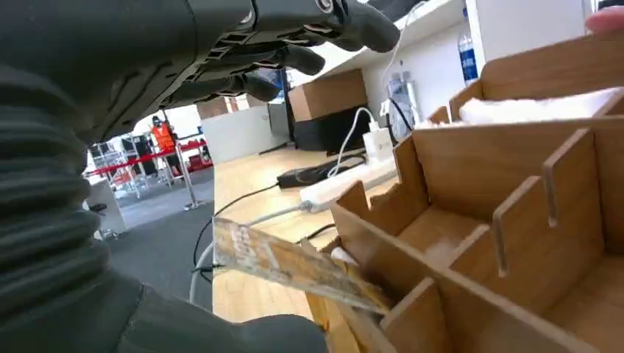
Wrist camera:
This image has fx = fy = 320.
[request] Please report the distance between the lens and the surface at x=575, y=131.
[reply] The surface at x=575, y=131 sits about 11.2 centimetres away.
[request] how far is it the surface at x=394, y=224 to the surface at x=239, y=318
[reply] Around 13.7 centimetres, point to point.
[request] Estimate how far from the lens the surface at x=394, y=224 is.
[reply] Depth: 20.3 centimetres.
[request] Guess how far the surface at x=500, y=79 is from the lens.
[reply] Looks like 18.8 centimetres.
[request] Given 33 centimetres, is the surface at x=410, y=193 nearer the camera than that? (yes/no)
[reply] Yes.
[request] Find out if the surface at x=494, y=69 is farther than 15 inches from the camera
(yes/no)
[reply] No.
